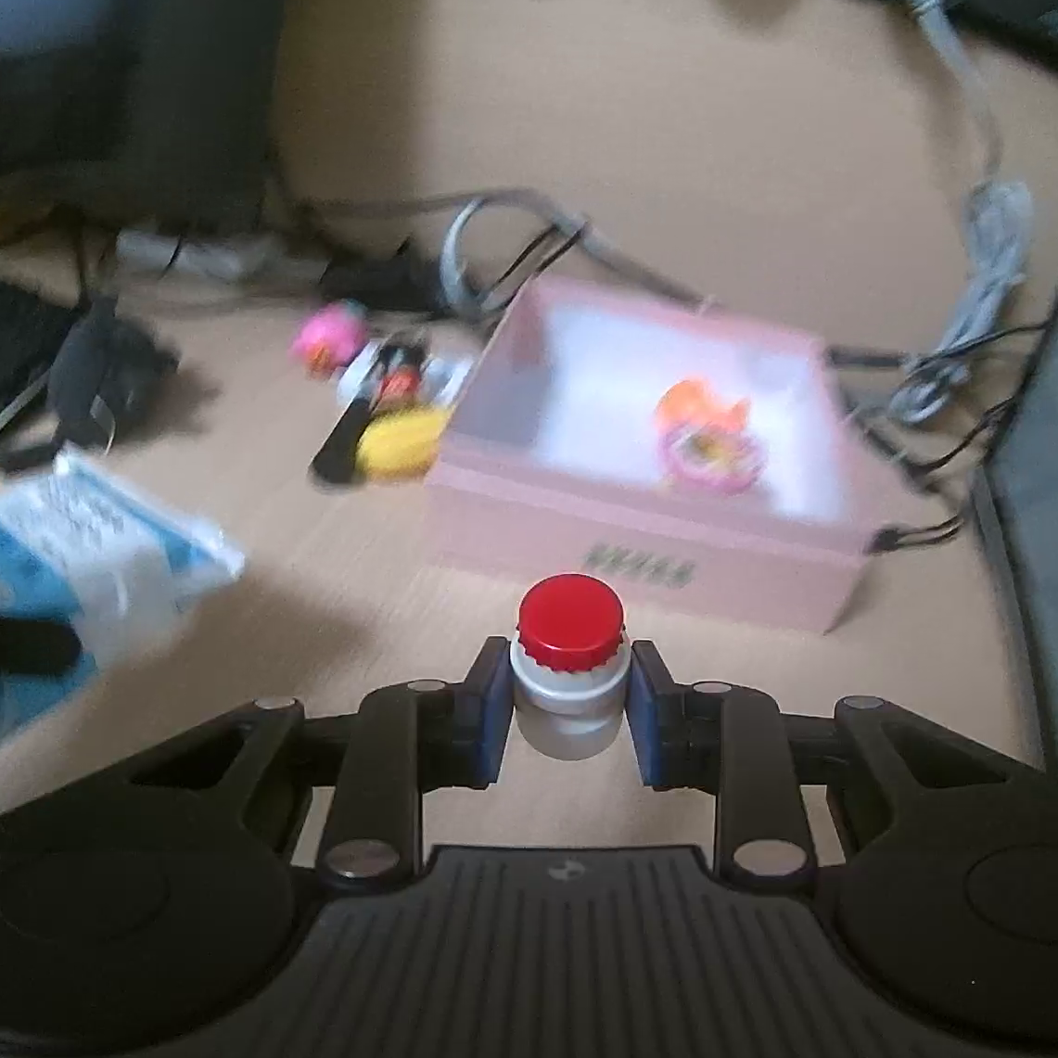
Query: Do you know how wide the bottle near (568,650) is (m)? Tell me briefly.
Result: Around 0.021 metres, I'd say.
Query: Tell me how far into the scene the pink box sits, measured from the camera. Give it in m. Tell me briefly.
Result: Roughly 0.293 metres.
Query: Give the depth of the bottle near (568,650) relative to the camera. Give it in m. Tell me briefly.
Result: 0.110 metres or so.
